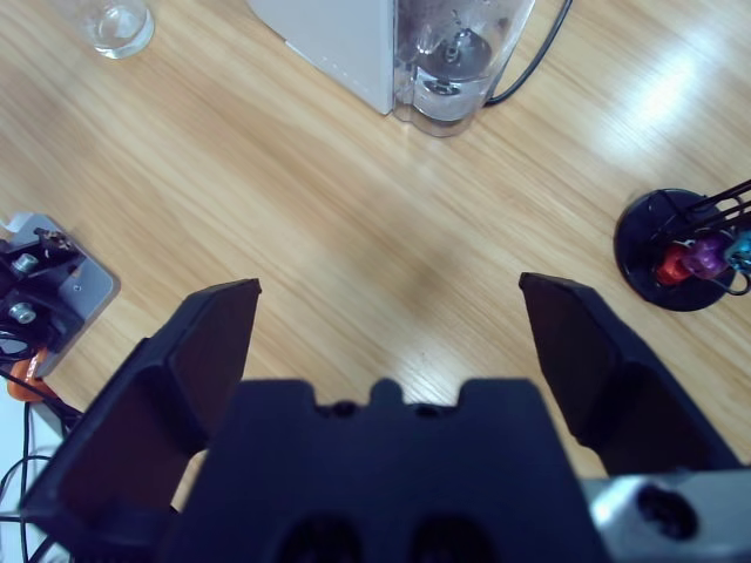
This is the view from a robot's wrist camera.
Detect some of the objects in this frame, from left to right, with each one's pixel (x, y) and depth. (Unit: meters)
1. orange clamp: [26, 371], 0.281 m
2. clear drinking glass: [115, 28], 0.335 m
3. white coffee machine: [433, 63], 0.240 m

